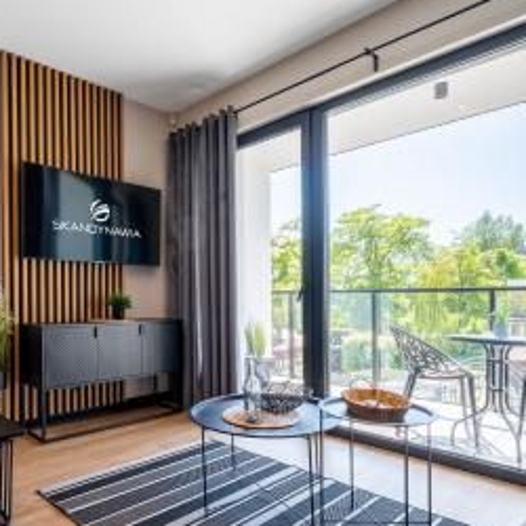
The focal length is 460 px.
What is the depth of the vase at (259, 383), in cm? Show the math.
Edges: (257, 356), (255, 411)
True size ≈ 25.5 cm
Size in pixels = √((257 − 255)² + (411 − 356)²) = 55 px
Distance = focal length × true size ÷ size in pixels = 460 × 25.5 ÷ 55 = 213.3 cm
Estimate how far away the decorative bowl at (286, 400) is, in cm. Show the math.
Edges: (259, 397), (308, 397)
True size ≈ 22.5 cm
Size in pixels = 308 − 259 = 49 px
Distance = focal length × true size ÷ size in pixels = 460 × 22.5 ÷ 49 = 211.2 cm
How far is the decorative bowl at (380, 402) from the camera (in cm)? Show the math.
Edges: (342, 398), (409, 409)
True size ≈ 27.2 cm
Size in pixels = √((409 − 342)² + (409 − 398)²) = 68 px
Distance = focal length × true size ÷ size in pixels = 460 × 27.2 ÷ 68 = 184.0 cm
